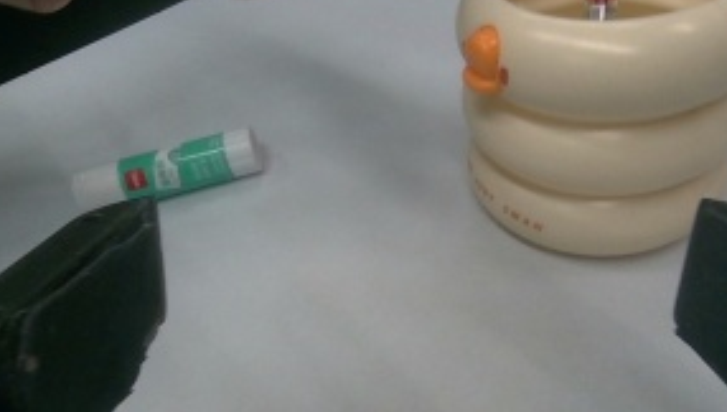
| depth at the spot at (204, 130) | 340 millimetres |
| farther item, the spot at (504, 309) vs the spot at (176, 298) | The spot at (176, 298) |
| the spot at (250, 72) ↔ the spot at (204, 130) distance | 66 millimetres |
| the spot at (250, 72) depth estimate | 382 millimetres |
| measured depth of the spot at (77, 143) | 360 millimetres |
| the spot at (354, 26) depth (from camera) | 403 millimetres |
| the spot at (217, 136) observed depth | 288 millimetres |
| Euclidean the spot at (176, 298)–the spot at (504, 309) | 141 millimetres |
